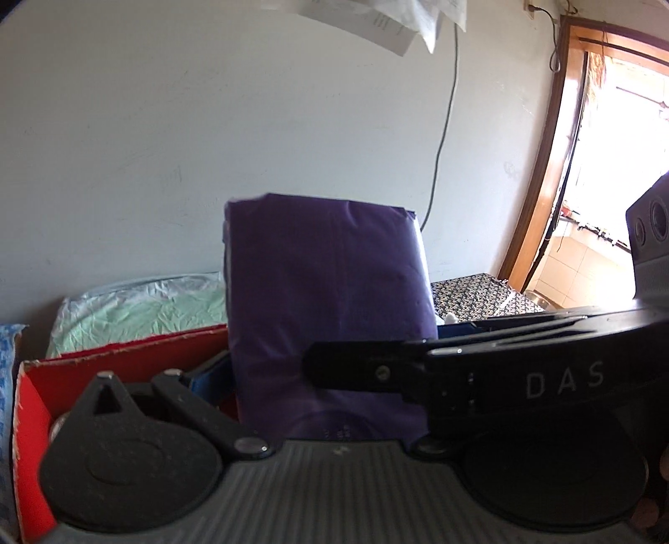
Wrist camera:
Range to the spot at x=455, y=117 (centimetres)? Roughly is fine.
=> 80 centimetres
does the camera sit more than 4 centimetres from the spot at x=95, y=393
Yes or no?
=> Yes
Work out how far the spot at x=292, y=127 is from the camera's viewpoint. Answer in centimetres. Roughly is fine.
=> 58 centimetres
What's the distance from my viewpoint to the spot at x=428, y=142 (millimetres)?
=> 796 millimetres
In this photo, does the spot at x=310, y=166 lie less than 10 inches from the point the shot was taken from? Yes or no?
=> No
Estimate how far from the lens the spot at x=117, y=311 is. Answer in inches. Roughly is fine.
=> 18 inches
